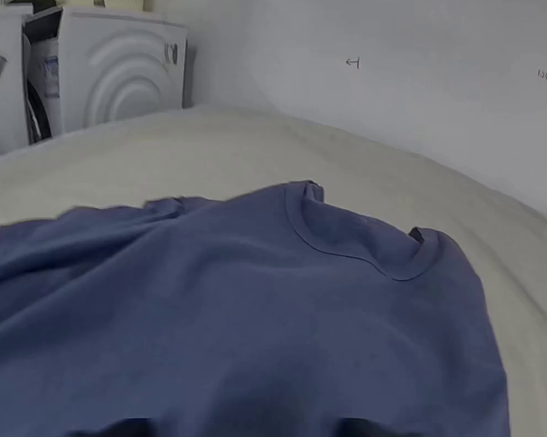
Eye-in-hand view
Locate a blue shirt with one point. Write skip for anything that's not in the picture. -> <196, 316>
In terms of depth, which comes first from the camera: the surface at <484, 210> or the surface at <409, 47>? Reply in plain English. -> It's the surface at <484, 210>.
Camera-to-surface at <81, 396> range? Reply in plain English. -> It's about 11.3 centimeters away.
